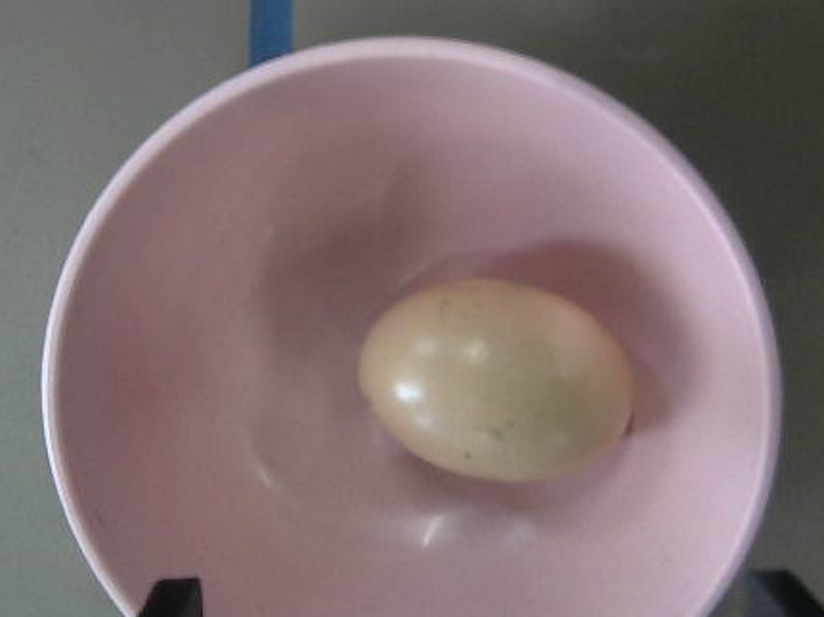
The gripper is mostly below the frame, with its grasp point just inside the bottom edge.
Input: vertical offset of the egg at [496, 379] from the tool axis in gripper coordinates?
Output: Up: 3.5 centimeters.
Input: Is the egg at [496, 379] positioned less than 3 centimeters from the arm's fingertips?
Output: Nope.
